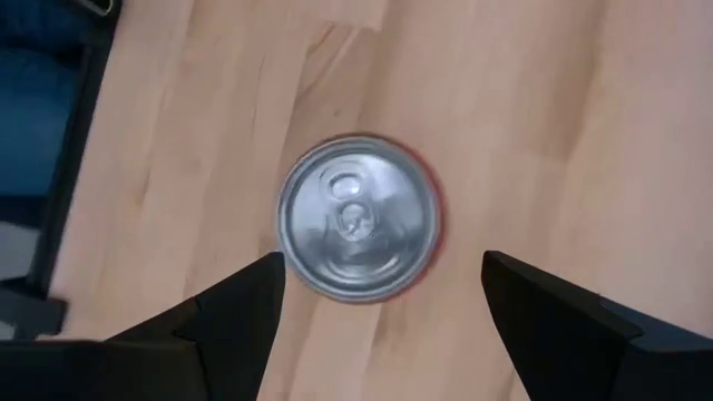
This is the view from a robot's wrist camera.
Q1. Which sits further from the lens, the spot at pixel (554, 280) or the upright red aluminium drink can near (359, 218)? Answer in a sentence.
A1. In this photo, of the upright red aluminium drink can near (359, 218) and the spot at pixel (554, 280), the more distant one is the upright red aluminium drink can near (359, 218).

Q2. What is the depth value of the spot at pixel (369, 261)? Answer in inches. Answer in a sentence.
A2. The estimated depth of the spot at pixel (369, 261) from the camera is 9.2 inches.

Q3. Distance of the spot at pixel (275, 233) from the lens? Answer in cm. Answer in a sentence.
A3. Relative to the camera, the spot at pixel (275, 233) sits at a depth of 24.5 centimetres.

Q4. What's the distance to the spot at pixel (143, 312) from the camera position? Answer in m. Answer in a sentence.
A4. The camera is separated from the spot at pixel (143, 312) by 0.253 metres.

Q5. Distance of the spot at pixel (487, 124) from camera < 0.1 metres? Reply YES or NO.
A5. NO

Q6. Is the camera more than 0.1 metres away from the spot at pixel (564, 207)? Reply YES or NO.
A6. YES

